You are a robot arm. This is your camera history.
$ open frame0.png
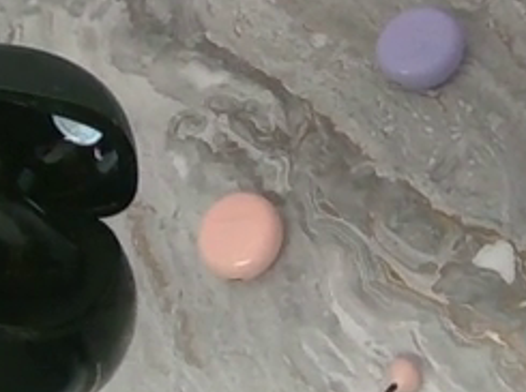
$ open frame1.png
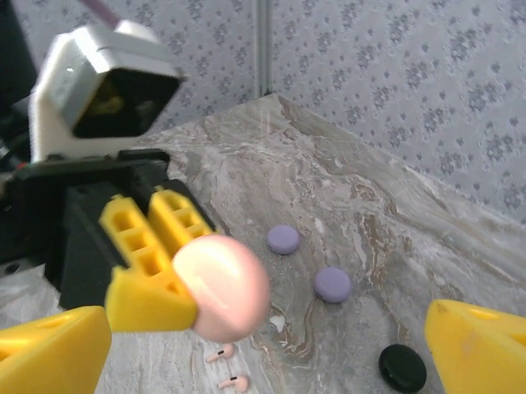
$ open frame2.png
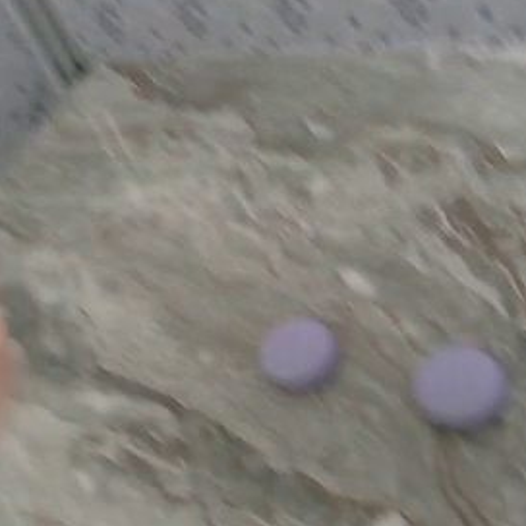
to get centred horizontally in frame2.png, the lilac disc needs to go left.
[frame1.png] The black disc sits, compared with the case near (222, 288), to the right in the photo.
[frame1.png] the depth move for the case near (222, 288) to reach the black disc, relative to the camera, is farther
